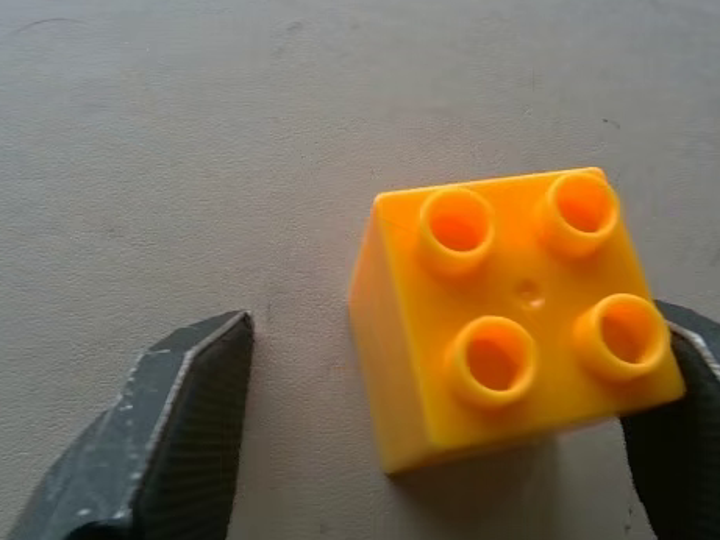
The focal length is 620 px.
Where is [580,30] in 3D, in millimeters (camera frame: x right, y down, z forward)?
(50, -54, 140)

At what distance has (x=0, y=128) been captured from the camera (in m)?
0.112

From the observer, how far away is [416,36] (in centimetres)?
13.2

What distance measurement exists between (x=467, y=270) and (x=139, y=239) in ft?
0.190

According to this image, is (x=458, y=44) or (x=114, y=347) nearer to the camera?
(x=114, y=347)

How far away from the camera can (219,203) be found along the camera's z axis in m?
0.110

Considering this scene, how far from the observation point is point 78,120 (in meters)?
0.114

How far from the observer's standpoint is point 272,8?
5.11 inches

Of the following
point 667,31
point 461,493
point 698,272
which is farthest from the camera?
point 667,31

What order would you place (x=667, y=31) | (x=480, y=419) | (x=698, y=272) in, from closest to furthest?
1. (x=480, y=419)
2. (x=698, y=272)
3. (x=667, y=31)

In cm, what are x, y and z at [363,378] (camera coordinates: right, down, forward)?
(0.1, 1.8, 9.9)

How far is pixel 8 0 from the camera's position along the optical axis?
12.4cm

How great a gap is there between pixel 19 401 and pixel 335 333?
0.049 meters

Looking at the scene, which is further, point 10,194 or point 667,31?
point 667,31

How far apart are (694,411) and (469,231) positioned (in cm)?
3.6

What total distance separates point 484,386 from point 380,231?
2.4 cm

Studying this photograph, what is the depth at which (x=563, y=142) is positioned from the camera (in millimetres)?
126

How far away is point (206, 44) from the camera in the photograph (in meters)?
0.124

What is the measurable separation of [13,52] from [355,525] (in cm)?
10.7

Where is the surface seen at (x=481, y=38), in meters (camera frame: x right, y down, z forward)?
(0.026, -0.050, 0.134)

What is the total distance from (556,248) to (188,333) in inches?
2.06

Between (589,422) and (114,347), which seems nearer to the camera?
(589,422)

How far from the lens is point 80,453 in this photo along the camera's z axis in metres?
0.064
